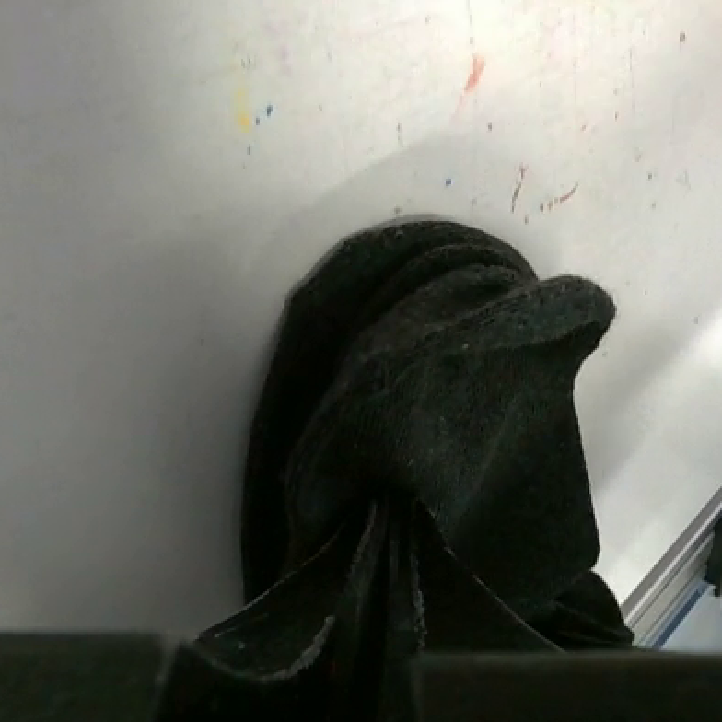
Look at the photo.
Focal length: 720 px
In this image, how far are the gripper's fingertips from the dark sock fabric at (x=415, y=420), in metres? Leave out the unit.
0.024
